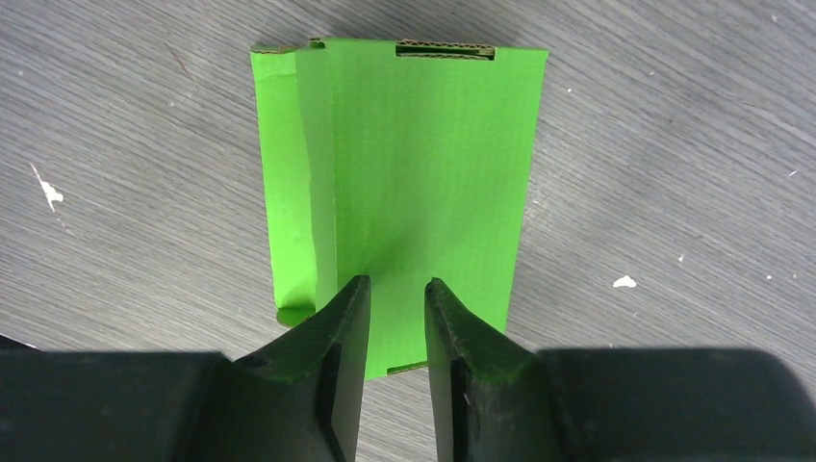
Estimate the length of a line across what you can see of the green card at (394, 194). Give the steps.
Real span ≈ 12.3 cm
Opposite edges: (389, 372), (399, 41)
Span in the image = √((399 − 389)² + (372 − 41)²) = 331 px
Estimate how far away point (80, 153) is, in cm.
18.8
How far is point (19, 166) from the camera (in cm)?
19.2
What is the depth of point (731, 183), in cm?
18.2
